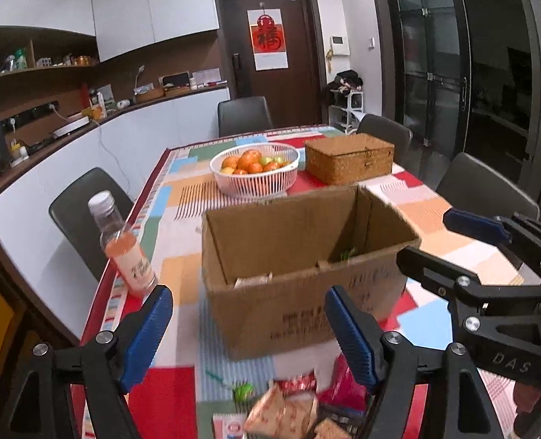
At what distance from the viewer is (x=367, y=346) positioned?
0.242 ft

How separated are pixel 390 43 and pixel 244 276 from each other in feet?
6.799

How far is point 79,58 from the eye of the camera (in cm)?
119.9

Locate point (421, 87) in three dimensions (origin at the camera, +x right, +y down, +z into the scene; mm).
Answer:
(1136, -963, 1366)

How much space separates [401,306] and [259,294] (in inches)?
10.08

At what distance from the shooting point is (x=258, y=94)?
88.10 inches

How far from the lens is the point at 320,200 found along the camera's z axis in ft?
1.129

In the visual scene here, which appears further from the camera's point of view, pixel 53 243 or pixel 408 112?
pixel 408 112

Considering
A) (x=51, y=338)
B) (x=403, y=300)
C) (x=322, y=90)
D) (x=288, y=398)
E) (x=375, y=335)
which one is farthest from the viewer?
(x=322, y=90)

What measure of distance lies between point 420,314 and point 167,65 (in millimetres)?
2356

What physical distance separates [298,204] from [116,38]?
2.079 meters

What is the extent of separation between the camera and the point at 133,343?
0.069m

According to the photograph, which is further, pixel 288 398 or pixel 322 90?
pixel 322 90

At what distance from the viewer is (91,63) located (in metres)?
1.323

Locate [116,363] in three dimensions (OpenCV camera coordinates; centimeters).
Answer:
(-5.1, 4.9, 6.0)

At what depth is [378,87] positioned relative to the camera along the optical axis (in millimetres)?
1739

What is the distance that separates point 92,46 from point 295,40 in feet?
6.269

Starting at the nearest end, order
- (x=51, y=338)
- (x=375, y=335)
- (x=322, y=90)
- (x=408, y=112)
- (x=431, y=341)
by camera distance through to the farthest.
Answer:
(x=375, y=335) → (x=431, y=341) → (x=51, y=338) → (x=408, y=112) → (x=322, y=90)

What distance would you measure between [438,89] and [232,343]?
1.846 meters

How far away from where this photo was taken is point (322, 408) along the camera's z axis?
21.6cm

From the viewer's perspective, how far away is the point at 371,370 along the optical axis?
0.065 m

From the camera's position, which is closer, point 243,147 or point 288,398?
point 288,398

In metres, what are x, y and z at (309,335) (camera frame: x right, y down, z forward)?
(0.050, 0.141, 0.274)
